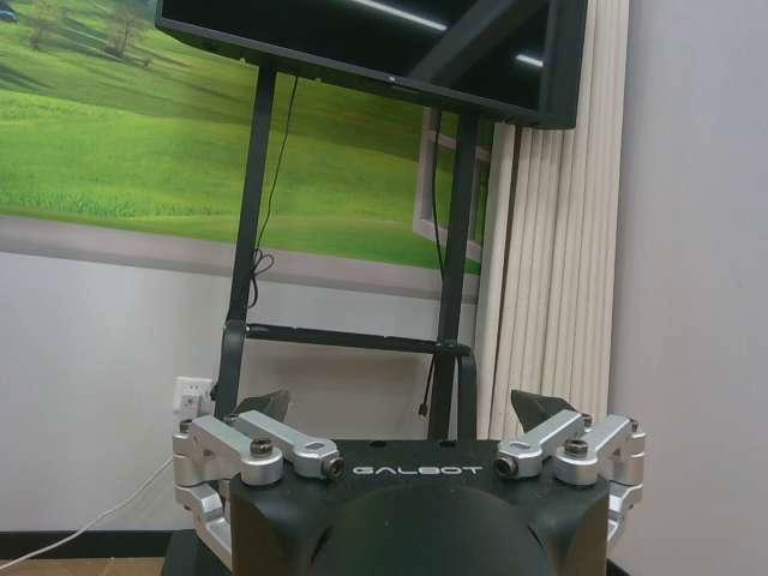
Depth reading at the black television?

1.104 m.

